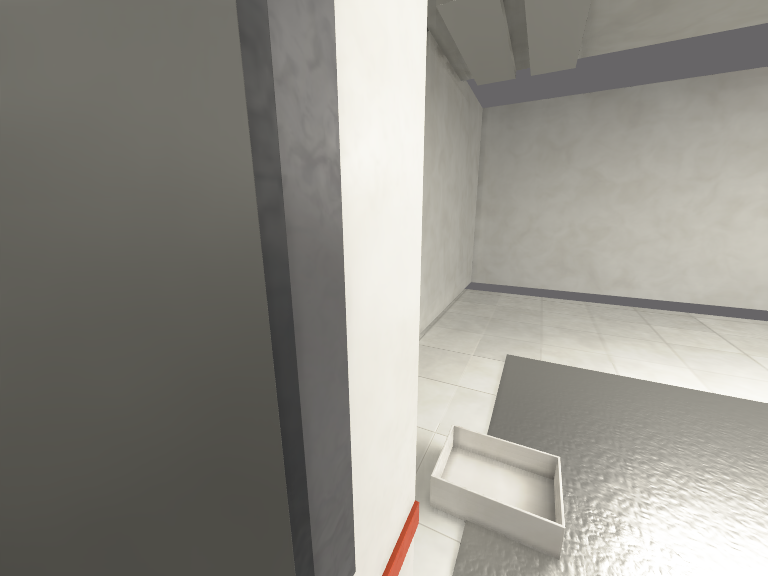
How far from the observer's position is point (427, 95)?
295.1 cm

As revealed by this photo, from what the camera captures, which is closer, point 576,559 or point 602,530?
point 576,559

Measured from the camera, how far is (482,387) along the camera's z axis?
2.456 meters

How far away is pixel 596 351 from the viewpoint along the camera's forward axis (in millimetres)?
3068

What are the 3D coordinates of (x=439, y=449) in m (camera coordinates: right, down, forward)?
(0.332, 0.966, 1.822)

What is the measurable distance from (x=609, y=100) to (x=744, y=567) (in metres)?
5.465

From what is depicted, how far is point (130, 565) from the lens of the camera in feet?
0.543

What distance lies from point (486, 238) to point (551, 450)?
14.681 feet

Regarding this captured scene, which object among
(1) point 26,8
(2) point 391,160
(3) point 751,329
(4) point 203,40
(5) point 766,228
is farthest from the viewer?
(5) point 766,228

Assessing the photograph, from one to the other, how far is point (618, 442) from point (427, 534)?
1342mm

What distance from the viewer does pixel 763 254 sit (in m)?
4.166

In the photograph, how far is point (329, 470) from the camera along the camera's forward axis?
368mm

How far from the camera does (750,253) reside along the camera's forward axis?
421.9cm

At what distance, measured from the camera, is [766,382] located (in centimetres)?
250.5

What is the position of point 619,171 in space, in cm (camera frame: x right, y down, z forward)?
(359.8, -178.0, 465.4)

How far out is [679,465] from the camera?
5.522ft

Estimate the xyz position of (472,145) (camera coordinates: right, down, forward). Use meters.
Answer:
(1.422, -2.289, 4.893)

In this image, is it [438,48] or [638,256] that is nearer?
[438,48]

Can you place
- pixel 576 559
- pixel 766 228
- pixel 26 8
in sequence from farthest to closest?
pixel 766 228, pixel 576 559, pixel 26 8

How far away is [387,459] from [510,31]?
3.728 m

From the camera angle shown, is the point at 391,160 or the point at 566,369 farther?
the point at 566,369

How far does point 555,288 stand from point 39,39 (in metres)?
6.166

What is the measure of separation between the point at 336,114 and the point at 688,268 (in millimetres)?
6248
